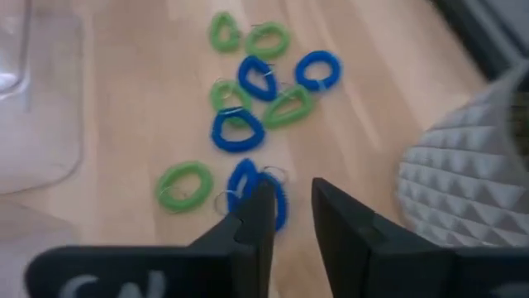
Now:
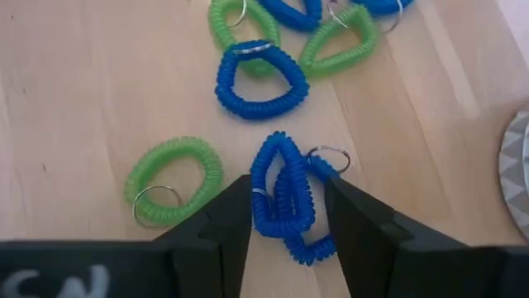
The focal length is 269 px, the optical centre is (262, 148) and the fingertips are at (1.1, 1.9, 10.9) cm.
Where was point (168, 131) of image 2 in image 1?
[181, 157]
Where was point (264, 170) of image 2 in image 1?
[237, 180]
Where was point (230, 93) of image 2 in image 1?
[218, 136]
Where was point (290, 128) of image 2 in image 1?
[254, 156]
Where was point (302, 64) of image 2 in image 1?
[263, 120]
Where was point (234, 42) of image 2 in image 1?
[223, 108]
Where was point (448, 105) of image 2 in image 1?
[361, 142]
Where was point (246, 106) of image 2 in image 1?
[228, 143]
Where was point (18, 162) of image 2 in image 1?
[98, 173]
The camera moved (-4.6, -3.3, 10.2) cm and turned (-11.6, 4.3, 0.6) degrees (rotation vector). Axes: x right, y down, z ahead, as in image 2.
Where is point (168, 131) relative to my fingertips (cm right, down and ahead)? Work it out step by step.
In image 1: (181, 157)
Lens distortion: small
Corrected for the turn = (181, 157) rotated by (11.6, -4.3, -0.6) degrees = (157, 103)
Parallax in y = 103 - 131 = -28 px
Pixels from centre = 103 - 148 = -45 px
Depth = (focal length · move down - pixels from centre · move ahead) / parallax = (269 · (-3.3) - (-45) · 10.2) / (-28) = (-887.7 - (-459)) / (-28) = -428.7 / (-28) = 15.3 cm
Right of the camera = (x - centre x) · depth / focal length = (168 - 262) · 15.3 / 269 = -5.3 cm
Down from the camera = (y - centre y) · depth / focal length = (131 - 148) · 15.3 / 269 = -1.0 cm
From the fingertips = (right, down, depth) - fingertips = (-5.3, -1.0, 15.3) - (1.1, 1.9, 10.9) = (-6.4, -2.9, 4.4) cm
Is that point where the fingertips would close? no
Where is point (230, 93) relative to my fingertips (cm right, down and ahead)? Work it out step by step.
In image 1: (218, 136)
Lens distortion: small
Corrected for the turn = (218, 136) rotated by (11.6, -4.3, -0.6) degrees = (195, 80)
Parallax in x = 195 - 230 = -35 px
Pixels from centre = 195 - 262 = -67 px
Depth = (focal length · move right - pixels from centre · move ahead) / parallax = (269 · (-4.6) - (-67) · 10.2) / (-35) = (-1237.4 - (-683.4)) / (-35) = -554 / (-35) = 15.8 cm
Right of the camera = (x - centre x) · depth / focal length = (230 - 262) · 15.8 / 269 = -1.9 cm
Down from the camera = (y - centre y) · depth / focal length = (93 - 148) · 15.8 / 269 = -3.2 cm
From the fingertips = (right, down, depth) - fingertips = (-1.9, -3.2, 15.8) - (1.1, 1.9, 10.9) = (-3.0, -5.1, 4.9) cm
Is that point where the fingertips would close? no
